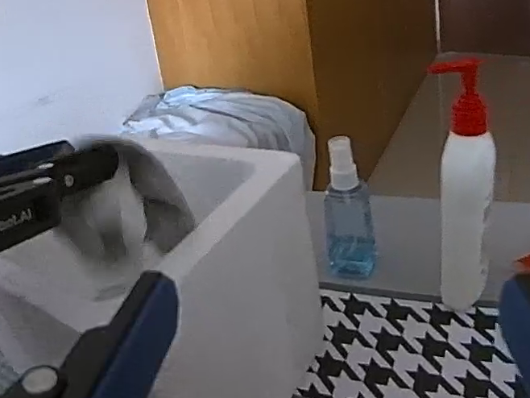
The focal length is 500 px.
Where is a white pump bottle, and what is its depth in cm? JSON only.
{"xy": [466, 211], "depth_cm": 34.3}
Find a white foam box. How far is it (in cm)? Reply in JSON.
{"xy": [249, 324], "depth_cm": 25.8}
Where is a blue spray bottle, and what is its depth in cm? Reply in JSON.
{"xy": [349, 219], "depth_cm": 41.5}
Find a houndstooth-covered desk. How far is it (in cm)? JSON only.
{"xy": [418, 372], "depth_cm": 32.7}
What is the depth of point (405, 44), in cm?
267.8
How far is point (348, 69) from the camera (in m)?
1.776
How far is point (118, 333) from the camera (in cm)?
8.6
